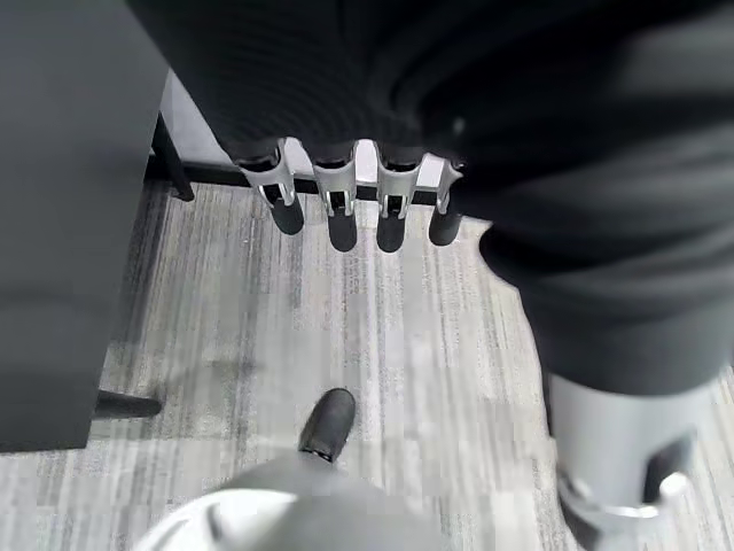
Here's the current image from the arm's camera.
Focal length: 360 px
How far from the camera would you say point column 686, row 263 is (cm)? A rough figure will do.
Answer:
6 cm from the camera.
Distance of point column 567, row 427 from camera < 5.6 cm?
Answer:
no
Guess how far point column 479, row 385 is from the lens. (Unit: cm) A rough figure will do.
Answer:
Depth: 63 cm.
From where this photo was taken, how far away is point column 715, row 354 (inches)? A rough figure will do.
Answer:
Its depth is about 3 in.
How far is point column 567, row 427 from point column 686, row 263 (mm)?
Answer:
~50 mm
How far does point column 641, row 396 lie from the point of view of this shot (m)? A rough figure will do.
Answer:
I'd estimate 0.08 m.
